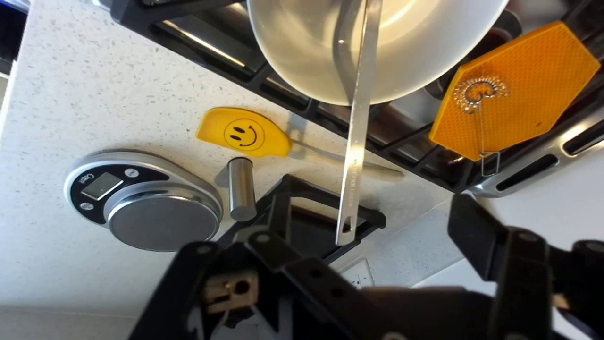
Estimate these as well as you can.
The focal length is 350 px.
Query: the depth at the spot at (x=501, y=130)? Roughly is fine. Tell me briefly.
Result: Maybe 0.44 meters.
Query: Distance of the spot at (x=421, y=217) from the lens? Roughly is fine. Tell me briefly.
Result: The camera is 0.66 meters from the spot at (x=421, y=217).
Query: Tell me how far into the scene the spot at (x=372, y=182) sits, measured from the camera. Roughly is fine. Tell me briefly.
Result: It's 0.55 meters away.
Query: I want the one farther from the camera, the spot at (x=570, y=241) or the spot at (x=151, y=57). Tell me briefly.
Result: The more distant is the spot at (x=570, y=241).
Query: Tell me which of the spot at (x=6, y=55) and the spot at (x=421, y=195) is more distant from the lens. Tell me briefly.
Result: The spot at (x=421, y=195) lies farther out.
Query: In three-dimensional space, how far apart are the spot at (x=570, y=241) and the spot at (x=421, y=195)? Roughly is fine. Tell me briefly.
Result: Approximately 0.21 meters.
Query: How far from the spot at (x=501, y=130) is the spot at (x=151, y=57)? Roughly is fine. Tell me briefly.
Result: About 0.41 meters.
